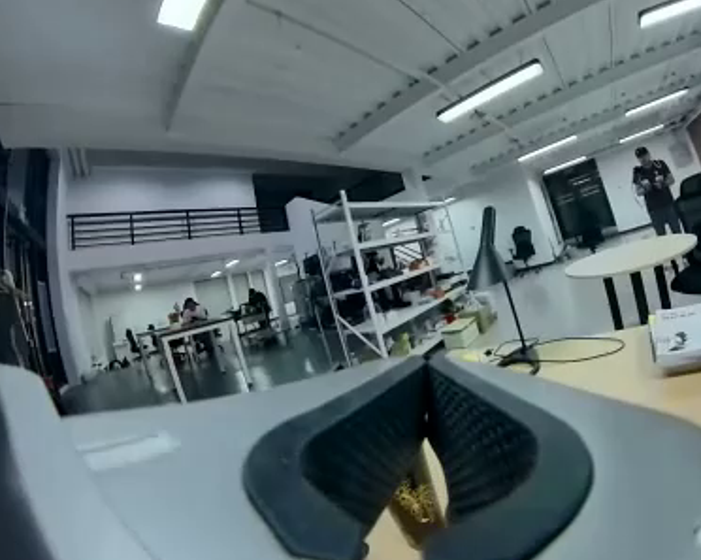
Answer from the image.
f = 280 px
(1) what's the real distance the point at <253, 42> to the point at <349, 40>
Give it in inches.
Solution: 26.7 inches.
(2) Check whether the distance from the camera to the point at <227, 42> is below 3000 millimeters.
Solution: Yep.
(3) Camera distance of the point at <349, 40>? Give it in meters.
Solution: 1.620 meters.
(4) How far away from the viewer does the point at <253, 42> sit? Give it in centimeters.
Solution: 152.2 centimeters.
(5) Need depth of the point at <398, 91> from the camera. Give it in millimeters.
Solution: 2338 millimeters.
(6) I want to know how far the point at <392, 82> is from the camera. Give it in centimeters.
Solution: 218.4 centimeters.
